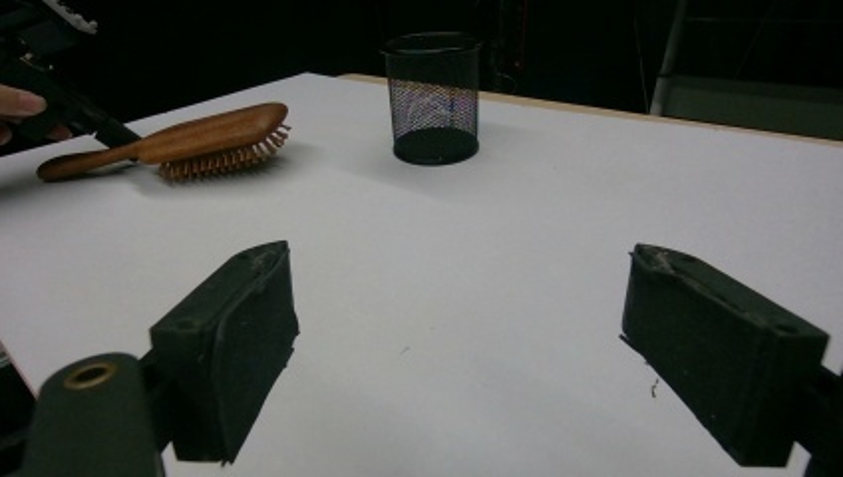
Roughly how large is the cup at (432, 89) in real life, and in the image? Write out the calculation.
Real size: about 12.3 cm
Opposite edges: (432, 32), (432, 163)
Size in the image = 163 - 32 = 131 px
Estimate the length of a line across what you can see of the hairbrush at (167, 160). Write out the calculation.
Real size: about 4.3 cm
Opposite edges: (160, 132), (172, 180)
Size in the image = sqrt((172 - 160)^2 + (180 - 132)^2) = 49 px
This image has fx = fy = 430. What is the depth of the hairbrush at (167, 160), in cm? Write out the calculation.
Distance from the camera = focal length * real size / size in the image = 430 * 4.3 / 49 = 37.7 cm
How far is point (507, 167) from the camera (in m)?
0.378
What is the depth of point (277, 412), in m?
0.187
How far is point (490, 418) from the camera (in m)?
0.179
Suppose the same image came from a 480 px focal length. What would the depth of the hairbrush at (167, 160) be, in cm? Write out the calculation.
Distance from the camera = focal length * real size / size in the image = 480 * 4.3 / 49 = 42.1 cm
